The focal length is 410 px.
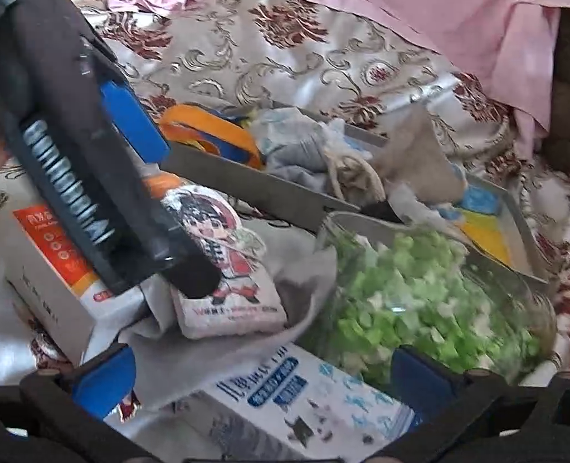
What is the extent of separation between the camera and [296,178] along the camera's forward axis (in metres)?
0.323

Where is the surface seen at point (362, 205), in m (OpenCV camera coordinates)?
(0.062, -0.021, 0.327)

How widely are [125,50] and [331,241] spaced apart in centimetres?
46.2

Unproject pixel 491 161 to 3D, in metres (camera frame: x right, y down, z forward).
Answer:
(0.328, -0.112, 0.593)

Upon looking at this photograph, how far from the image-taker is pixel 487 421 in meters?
0.071

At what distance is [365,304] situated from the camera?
0.652 ft

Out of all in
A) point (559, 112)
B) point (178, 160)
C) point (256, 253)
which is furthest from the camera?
point (559, 112)

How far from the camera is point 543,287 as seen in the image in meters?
0.273

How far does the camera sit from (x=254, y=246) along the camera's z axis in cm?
22.2

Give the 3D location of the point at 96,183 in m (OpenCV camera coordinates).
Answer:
(-0.051, -0.014, 0.105)

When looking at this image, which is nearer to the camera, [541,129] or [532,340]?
[532,340]

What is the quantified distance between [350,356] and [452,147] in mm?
474

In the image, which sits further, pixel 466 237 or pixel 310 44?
pixel 310 44

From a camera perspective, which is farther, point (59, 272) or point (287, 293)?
point (287, 293)

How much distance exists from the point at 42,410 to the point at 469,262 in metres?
0.251

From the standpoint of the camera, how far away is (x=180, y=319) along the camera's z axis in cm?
17.1

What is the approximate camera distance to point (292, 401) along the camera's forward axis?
162mm

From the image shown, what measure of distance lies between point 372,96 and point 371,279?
44.6 cm

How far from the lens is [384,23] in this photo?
724 millimetres

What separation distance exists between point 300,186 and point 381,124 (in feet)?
1.028

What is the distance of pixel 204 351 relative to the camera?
16.7cm

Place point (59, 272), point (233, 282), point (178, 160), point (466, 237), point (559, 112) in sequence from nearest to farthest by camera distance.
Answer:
point (59, 272) < point (233, 282) < point (466, 237) < point (178, 160) < point (559, 112)

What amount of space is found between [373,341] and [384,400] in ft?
0.097
